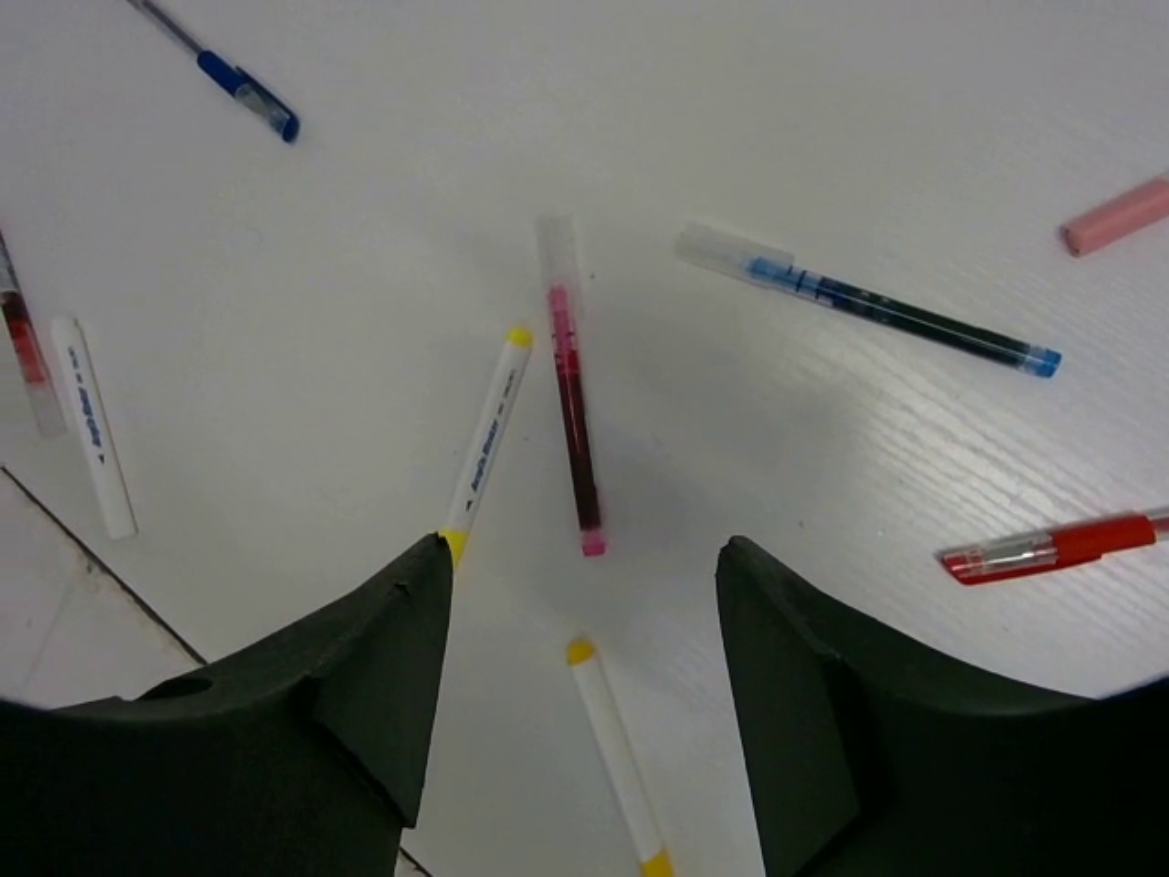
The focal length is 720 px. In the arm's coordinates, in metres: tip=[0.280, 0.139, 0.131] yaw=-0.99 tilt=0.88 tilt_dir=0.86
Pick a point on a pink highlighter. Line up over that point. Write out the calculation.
Pink highlighter: at (1138, 209)
Going straight down, the gripper lands at: (702, 492)
Error right in the picture: about 0.147 m
Error up in the picture: about 0.098 m
Picture right, in the arm's axes = (cos(yaw), sin(yaw)) = (cos(-0.99), sin(-0.99)) = (0.549, -0.836)
Picture up, in the arm's axes = (-sin(yaw), cos(yaw)) = (0.836, 0.549)
Move = error right * picture right + error up * picture up = 0.147 * (0.549, -0.836) + 0.098 * (0.836, 0.549) = (0.163, -0.069) m
Goal = tip + move = (0.280, 0.139) + (0.163, -0.069) = (0.443, 0.070) m
Distance to move = sqrt(0.163^2 + (-0.069)^2) = 0.177 m
Lined up already (within 0.02 m)? 0.177 >= 0.02, so no
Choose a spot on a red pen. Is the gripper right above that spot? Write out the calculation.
Red pen: at (554, 229)
Going straight down, the gripper lands at: (702, 492)
Error right in the picture: about -0.062 m
Error up in the picture: about 0.109 m
Picture right, in the arm's axes = (cos(yaw), sin(yaw)) = (cos(-0.99), sin(-0.99)) = (0.549, -0.836)
Picture up, in the arm's axes = (-sin(yaw), cos(yaw)) = (0.836, 0.549)
Move = error right * picture right + error up * picture up = -0.062 * (0.549, -0.836) + 0.109 * (0.836, 0.549) = (0.057, 0.112) m
Goal = tip + move = (0.280, 0.139) + (0.057, 0.112) = (0.337, 0.251) m
Distance to move = sqrt(0.057^2 + 0.112^2) = 0.126 m
Lined up (within 0.02 m)? 0.126 >= 0.02, so no
